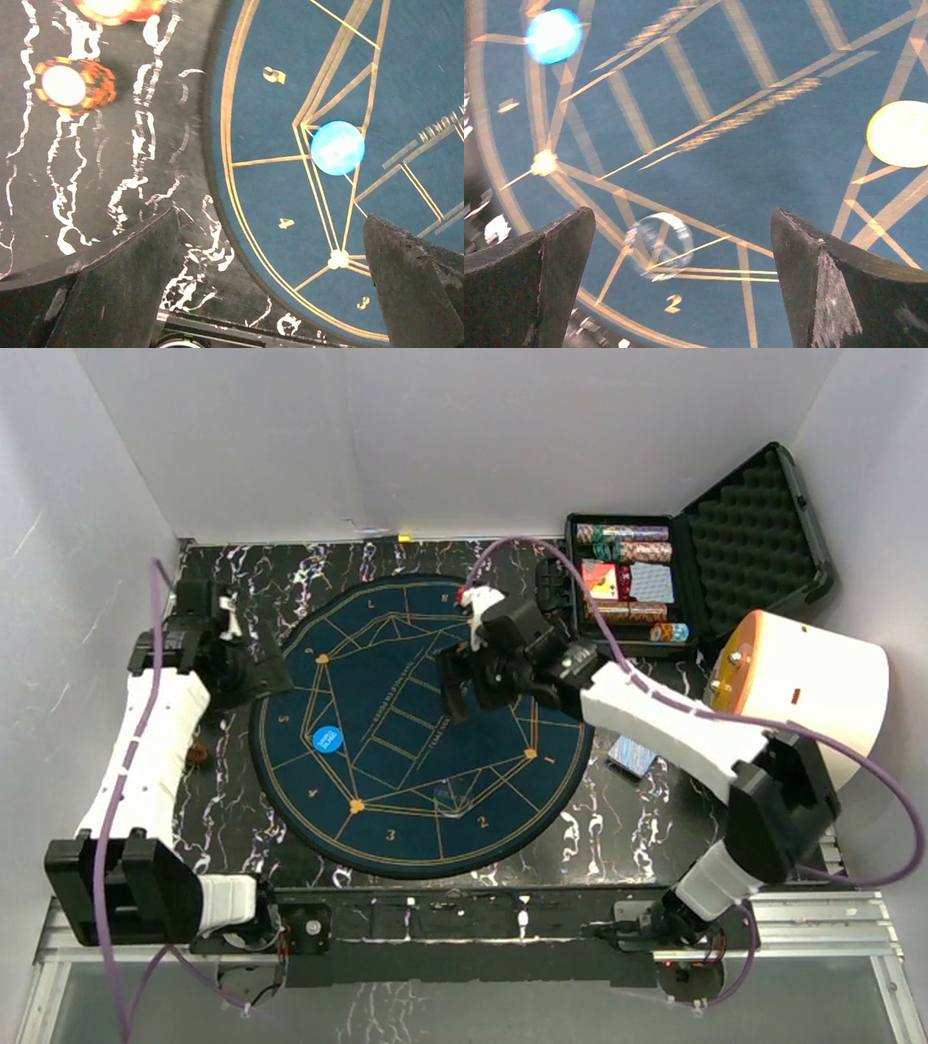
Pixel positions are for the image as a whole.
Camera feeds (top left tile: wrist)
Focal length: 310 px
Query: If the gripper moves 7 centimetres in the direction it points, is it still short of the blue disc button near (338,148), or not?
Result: Yes.
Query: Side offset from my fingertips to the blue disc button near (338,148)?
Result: Right by 6.3 centimetres.
